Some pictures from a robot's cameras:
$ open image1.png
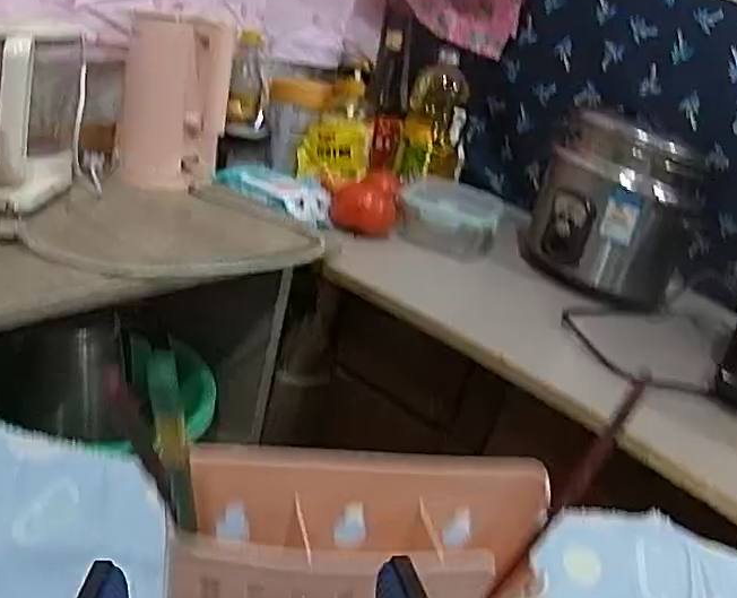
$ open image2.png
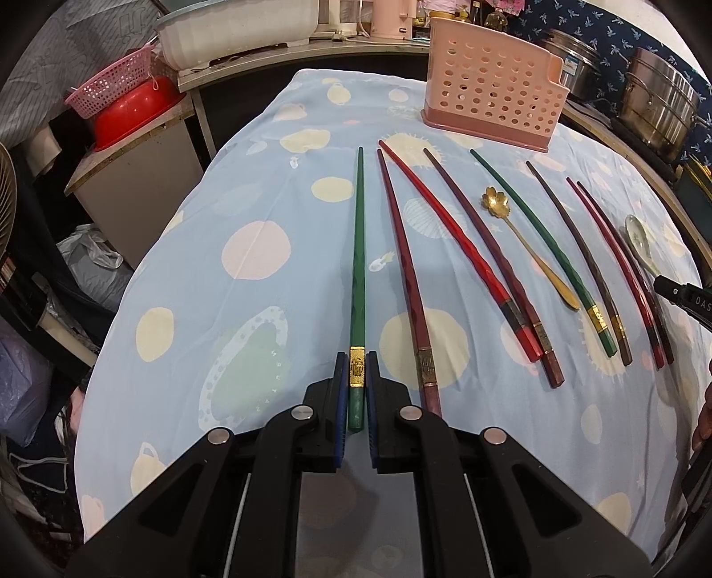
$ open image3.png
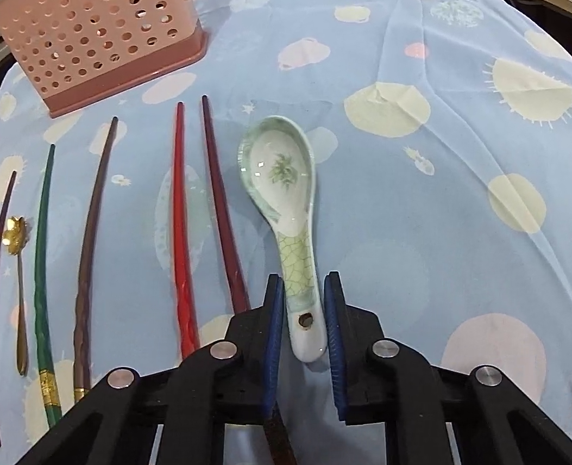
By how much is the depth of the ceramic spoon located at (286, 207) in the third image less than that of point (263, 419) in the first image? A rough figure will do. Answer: 93 cm.
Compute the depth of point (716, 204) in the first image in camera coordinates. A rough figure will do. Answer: About 112 cm.
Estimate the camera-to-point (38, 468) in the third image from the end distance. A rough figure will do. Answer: About 42 cm.
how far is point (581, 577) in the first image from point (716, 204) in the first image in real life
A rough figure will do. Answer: About 88 cm.
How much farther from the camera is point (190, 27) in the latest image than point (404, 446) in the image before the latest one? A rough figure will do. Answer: 17 cm.
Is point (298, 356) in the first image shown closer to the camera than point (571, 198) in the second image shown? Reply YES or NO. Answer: NO.
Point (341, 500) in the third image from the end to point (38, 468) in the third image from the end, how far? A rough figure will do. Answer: About 23 cm.
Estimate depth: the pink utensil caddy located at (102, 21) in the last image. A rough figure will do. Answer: About 21 cm.
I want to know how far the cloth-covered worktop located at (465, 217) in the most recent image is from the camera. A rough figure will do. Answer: About 14 cm.
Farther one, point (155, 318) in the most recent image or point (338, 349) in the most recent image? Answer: Point (155, 318) in the most recent image.
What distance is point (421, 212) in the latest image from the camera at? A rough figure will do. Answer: About 14 cm.
